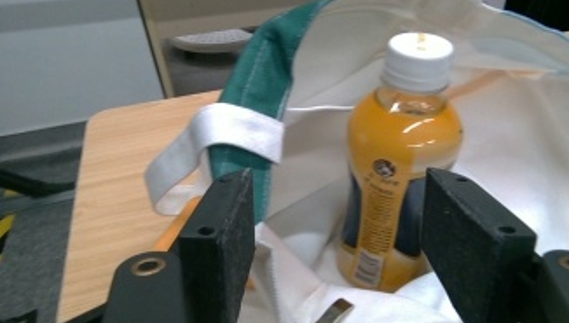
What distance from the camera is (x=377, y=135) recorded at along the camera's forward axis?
0.184 meters

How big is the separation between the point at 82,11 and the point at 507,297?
1.403 m

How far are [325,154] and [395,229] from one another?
0.122 meters

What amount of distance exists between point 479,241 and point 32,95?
1.544 meters

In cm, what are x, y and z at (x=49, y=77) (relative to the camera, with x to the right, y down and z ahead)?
(-78.1, -27.8, 129.3)

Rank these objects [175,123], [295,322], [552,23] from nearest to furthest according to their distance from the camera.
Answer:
[295,322], [175,123], [552,23]

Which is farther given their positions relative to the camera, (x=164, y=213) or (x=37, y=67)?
(x=37, y=67)

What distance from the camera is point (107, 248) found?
29.6 cm

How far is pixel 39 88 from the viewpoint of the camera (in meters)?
1.304

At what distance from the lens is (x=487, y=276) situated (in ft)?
0.228

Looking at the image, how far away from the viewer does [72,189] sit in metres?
1.233

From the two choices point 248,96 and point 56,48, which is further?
point 56,48

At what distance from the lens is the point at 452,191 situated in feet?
0.279

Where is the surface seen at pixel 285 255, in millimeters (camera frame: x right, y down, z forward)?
(1, 53, 210)

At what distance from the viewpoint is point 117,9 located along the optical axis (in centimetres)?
122.9

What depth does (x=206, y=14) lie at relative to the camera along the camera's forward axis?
1.353 meters

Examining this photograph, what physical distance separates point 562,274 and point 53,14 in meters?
1.433
